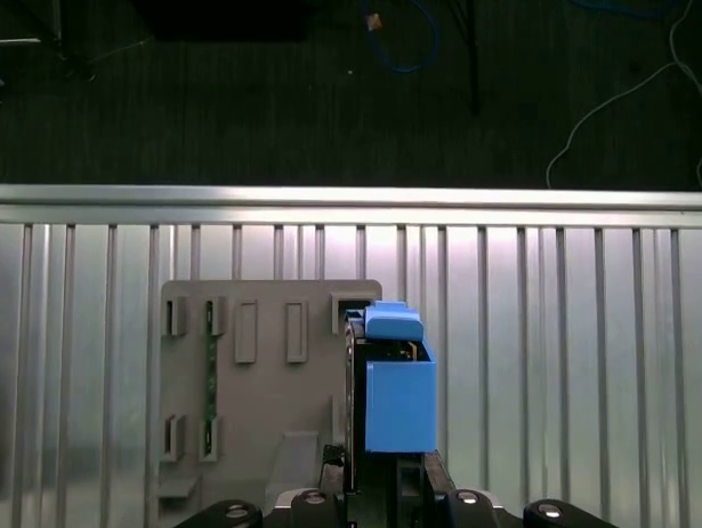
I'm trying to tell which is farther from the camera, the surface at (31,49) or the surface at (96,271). surface at (31,49)
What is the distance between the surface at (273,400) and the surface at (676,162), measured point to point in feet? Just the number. 4.6
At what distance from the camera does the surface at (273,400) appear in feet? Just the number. 1.4
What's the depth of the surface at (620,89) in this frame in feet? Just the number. 4.3
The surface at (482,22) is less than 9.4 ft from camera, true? yep
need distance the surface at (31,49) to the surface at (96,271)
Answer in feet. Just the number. 3.9
